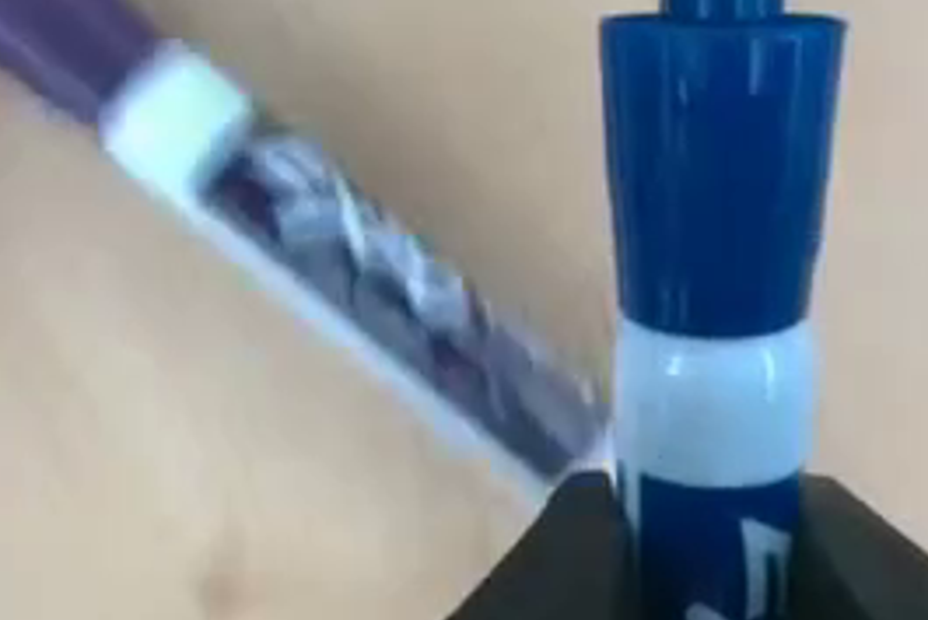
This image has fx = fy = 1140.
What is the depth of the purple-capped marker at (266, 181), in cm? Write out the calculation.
Physical size ≈ 1.7 cm
Edge pixels: (214, 242), (303, 138)
Size in the image = √((303 - 214)² + (242 - 138)²) = 137 px
Depth = focal length · physical size / size in the image = 1140 · 1.7 / 137 = 14.1 cm
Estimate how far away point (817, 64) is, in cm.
7.9
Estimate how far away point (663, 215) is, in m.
0.083
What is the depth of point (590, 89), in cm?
15.4
